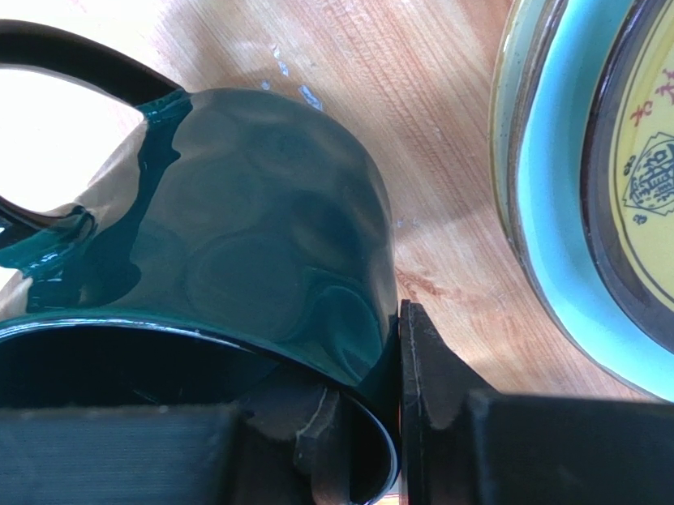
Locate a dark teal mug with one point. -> (227,241)
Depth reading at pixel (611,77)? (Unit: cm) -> The depth is 10.0cm.
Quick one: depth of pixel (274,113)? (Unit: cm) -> Approximately 12.9cm.
